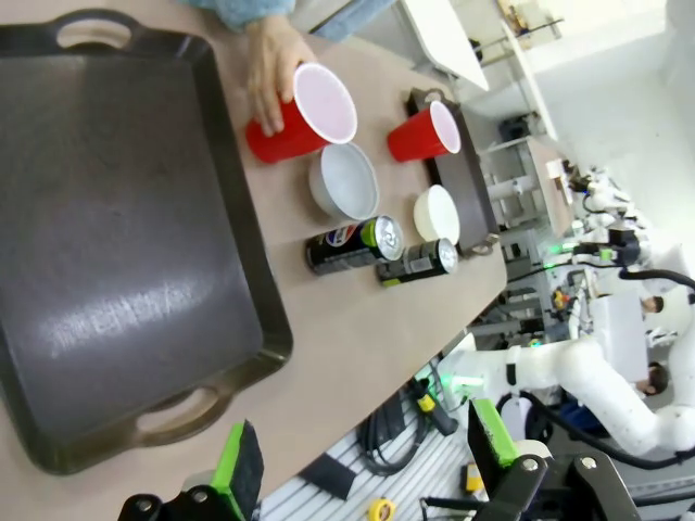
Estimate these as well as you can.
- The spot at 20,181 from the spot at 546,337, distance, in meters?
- Best guess: 2.877 m.
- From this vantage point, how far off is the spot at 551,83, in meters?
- Approximately 4.278 m.
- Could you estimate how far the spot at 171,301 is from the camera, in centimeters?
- That's 35.9 cm.
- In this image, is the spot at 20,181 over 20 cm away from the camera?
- yes
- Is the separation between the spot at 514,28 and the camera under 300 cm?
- no
